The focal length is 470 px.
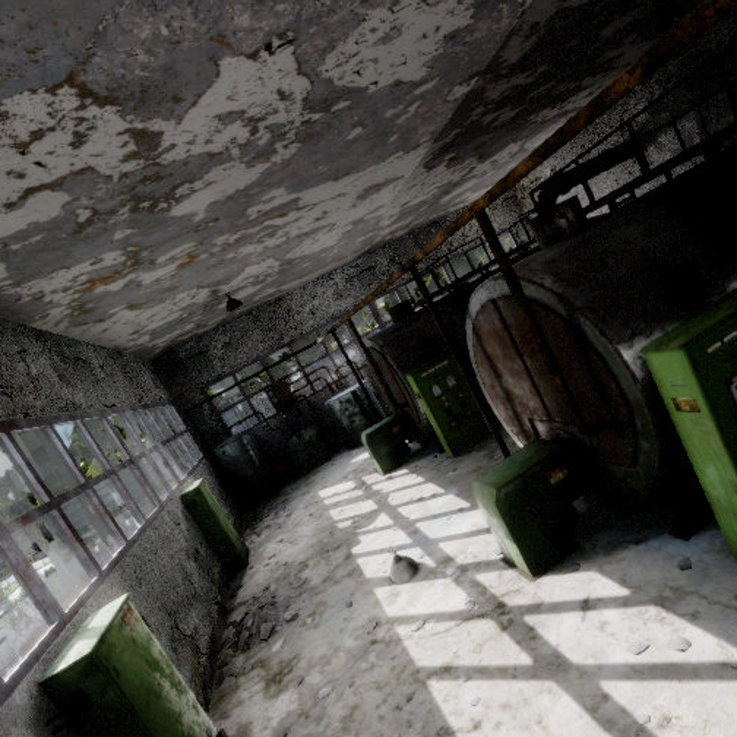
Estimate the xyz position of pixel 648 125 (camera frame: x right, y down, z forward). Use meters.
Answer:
(9.22, -7.93, 15.50)

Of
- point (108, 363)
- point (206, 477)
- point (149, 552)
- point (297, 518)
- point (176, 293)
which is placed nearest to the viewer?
point (149, 552)

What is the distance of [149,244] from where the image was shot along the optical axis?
27.1 feet

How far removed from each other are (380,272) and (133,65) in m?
17.0

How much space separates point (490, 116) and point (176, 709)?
1240 centimetres

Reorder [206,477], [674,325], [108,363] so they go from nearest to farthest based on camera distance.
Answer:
[674,325] < [108,363] < [206,477]

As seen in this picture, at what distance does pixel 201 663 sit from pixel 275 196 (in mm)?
8286

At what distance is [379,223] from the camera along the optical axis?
16.1 meters

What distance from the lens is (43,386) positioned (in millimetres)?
8037

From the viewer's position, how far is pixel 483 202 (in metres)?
4.95

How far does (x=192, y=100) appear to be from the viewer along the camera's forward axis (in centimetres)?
526

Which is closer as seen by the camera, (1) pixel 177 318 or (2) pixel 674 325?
(2) pixel 674 325

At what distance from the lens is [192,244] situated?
30.4ft

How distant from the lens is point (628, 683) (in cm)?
397

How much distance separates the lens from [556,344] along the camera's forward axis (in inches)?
221

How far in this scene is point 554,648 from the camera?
4730 millimetres

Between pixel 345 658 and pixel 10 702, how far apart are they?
3891mm

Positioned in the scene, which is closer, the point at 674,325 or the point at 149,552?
the point at 674,325

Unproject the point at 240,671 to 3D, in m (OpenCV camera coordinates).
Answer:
(-2.08, 4.99, 7.46)

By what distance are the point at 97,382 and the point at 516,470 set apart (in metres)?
9.45

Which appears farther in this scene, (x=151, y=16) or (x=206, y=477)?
(x=206, y=477)

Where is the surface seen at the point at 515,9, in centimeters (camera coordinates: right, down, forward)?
(212, -509, 692)

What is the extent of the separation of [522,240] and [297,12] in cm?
1992
